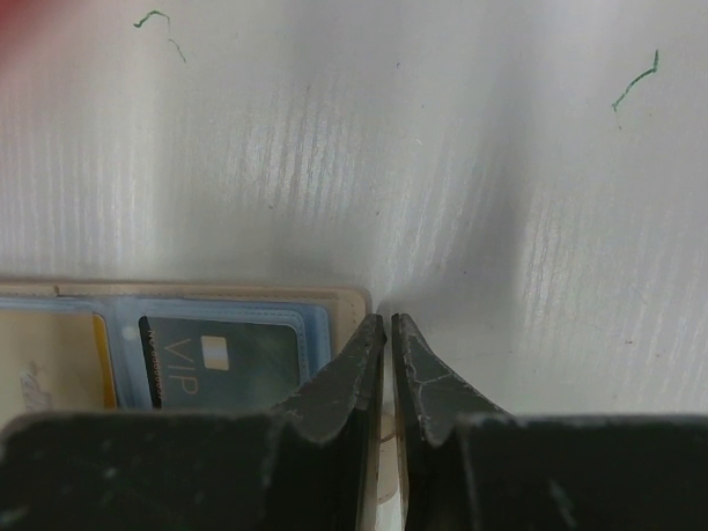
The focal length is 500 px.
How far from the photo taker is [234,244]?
0.521ft

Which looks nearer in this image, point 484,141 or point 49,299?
point 484,141

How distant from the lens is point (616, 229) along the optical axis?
13.4 cm

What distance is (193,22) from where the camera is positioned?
0.479 ft

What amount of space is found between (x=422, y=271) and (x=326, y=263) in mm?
29

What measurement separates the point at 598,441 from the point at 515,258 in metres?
0.114

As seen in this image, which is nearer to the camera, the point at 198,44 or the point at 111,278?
the point at 198,44

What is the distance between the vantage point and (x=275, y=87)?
14.5 centimetres

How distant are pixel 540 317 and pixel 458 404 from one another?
0.074m

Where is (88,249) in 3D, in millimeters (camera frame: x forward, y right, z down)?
(170, -87, -5)

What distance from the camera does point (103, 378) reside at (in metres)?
0.171

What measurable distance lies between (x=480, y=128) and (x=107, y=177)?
11.6cm

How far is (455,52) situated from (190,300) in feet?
0.353

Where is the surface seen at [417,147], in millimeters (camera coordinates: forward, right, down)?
(140, 18, -33)

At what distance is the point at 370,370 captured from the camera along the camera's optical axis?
0.332ft

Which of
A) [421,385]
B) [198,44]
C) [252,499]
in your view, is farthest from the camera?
[198,44]

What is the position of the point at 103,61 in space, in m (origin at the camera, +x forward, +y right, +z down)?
(0.154, -0.074, -0.061)

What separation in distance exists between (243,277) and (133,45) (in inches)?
2.96

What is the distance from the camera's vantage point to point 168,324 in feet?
0.532

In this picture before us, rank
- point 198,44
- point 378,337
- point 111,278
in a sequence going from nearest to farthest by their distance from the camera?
point 378,337 → point 198,44 → point 111,278

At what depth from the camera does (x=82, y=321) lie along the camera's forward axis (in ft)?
0.553

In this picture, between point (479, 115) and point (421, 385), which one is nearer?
point (421, 385)

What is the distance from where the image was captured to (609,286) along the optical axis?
137 mm
